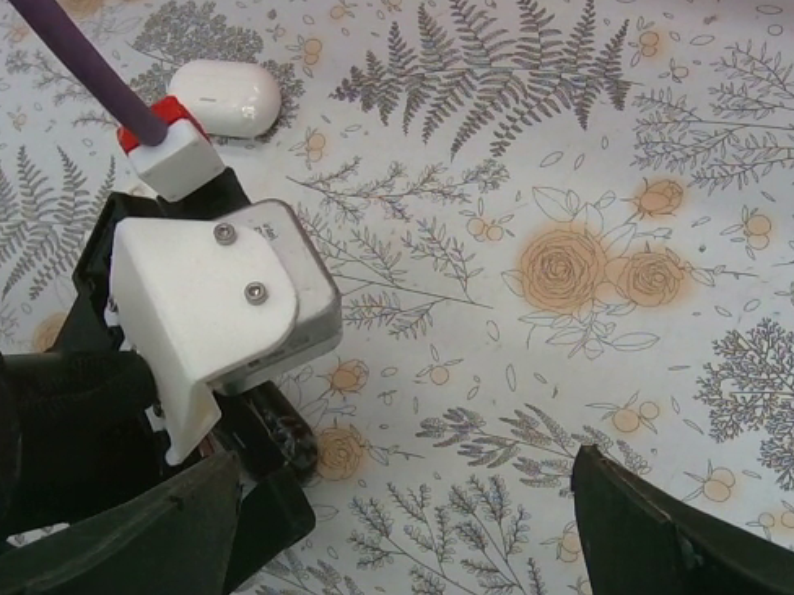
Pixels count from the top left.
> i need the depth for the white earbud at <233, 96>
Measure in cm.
34.1 centimetres
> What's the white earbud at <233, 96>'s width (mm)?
39 millimetres
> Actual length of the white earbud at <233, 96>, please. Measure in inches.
2.5 inches
